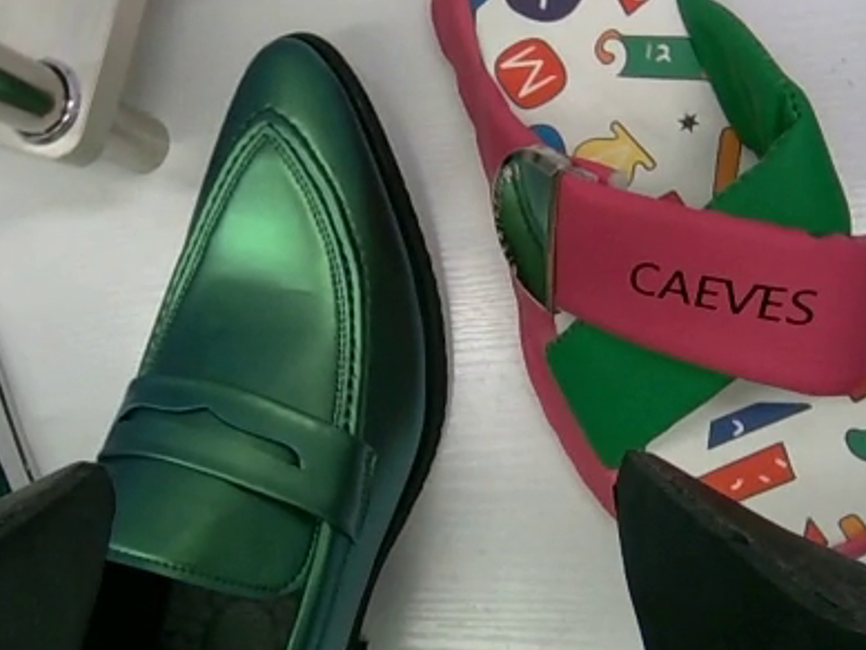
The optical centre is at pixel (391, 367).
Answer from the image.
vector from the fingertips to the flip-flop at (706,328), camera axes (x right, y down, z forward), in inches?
(3.5, -1.2, 3.2)
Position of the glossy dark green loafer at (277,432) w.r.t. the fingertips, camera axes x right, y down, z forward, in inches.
(-1.2, 0.1, 5.3)
